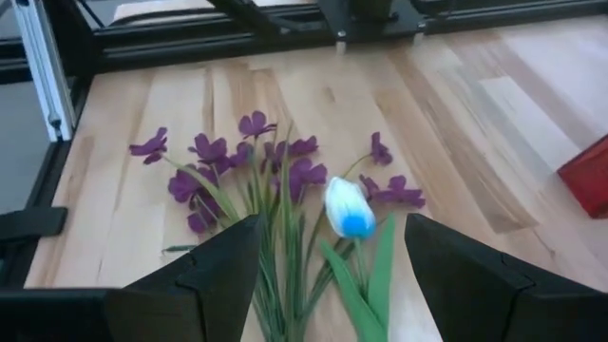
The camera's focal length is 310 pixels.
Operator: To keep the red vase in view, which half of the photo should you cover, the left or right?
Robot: left
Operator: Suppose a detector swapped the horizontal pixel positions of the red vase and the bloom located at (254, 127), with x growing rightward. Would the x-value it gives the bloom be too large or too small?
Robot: too large
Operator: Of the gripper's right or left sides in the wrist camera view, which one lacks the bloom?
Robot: right
